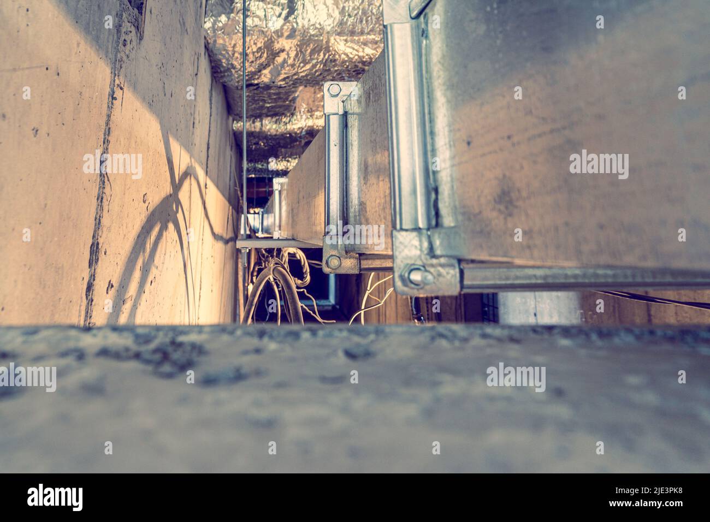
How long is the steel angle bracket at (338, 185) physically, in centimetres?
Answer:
The estimate for the length of the steel angle bracket at (338, 185) is 41.0 cm.
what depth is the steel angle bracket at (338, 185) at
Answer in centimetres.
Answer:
Along the camera's viewing axis, the steel angle bracket at (338, 185) is 86.8 cm out.
